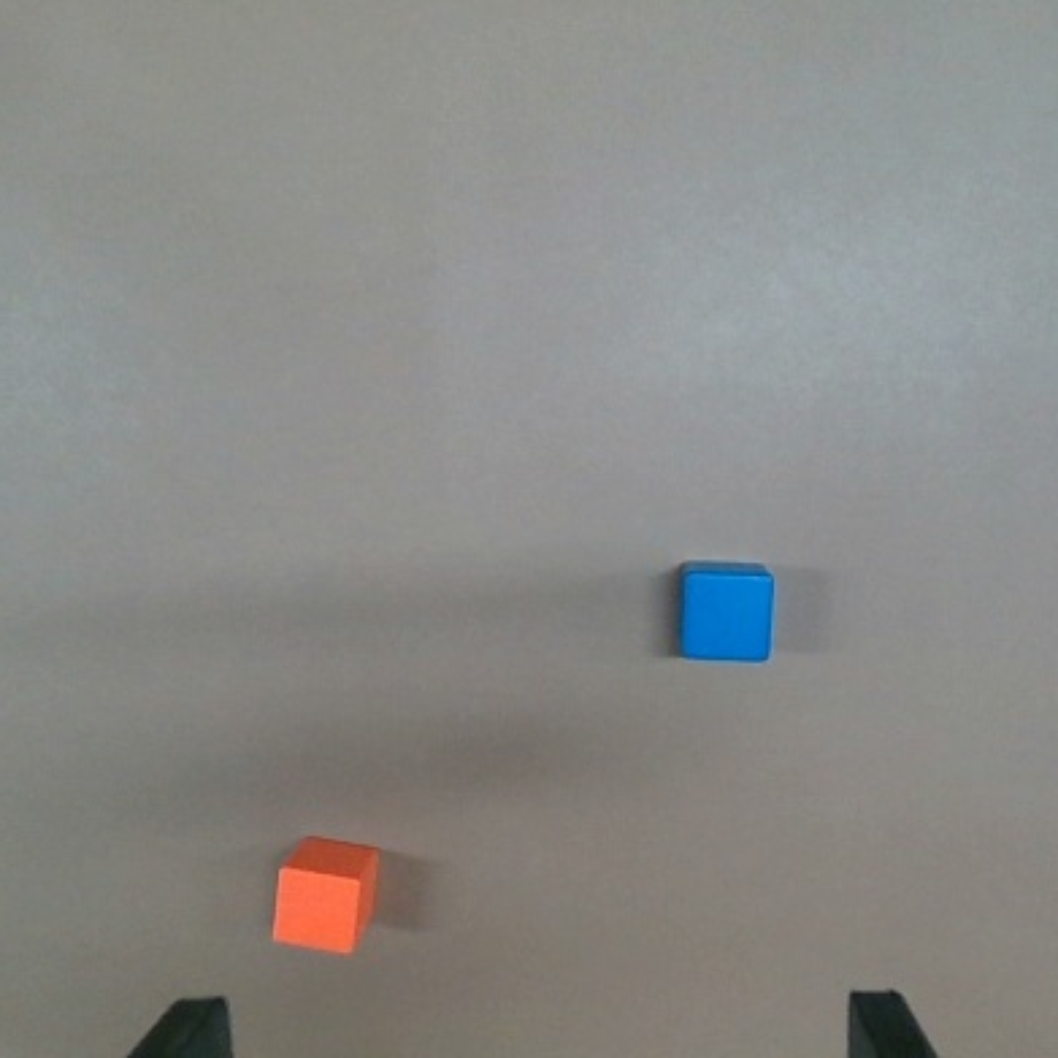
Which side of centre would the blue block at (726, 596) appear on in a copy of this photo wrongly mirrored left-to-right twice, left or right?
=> Right.
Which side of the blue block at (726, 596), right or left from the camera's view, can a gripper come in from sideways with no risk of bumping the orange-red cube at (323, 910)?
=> Right.
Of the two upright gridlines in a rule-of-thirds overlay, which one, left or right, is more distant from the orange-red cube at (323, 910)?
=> Right.
